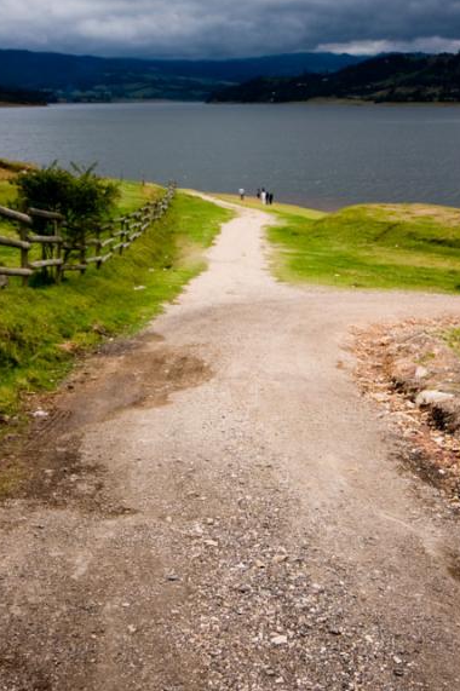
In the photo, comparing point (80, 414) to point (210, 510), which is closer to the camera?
point (210, 510)

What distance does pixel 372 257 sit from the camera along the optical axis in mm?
31059

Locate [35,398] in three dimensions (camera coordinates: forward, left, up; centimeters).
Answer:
(1000, 343, -94)

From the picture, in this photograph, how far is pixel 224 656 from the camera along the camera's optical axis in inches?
193

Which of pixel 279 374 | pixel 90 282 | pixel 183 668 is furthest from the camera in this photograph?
pixel 90 282

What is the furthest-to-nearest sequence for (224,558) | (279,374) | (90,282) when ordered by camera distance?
1. (90,282)
2. (279,374)
3. (224,558)

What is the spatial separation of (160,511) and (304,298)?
45.7 feet

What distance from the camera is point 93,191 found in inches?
692

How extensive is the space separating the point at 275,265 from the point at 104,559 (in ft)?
70.9

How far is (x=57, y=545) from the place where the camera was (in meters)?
6.15

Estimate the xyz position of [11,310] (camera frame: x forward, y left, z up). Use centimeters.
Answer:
(1201, 463, 75)

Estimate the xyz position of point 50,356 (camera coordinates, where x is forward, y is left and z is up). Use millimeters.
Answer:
(11772, 3730, -223)

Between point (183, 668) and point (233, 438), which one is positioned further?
point (233, 438)

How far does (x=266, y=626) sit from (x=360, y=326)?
12067mm

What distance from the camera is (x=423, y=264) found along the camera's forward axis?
30.0 m

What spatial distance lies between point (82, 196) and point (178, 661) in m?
14.9

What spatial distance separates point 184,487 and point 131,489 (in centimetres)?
69

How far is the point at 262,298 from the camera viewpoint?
1964 cm

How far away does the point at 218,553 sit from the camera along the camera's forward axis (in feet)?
20.4

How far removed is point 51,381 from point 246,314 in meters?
7.61

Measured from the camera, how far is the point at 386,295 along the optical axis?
21312 millimetres

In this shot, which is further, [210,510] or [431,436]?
[431,436]

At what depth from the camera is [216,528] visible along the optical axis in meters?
6.67
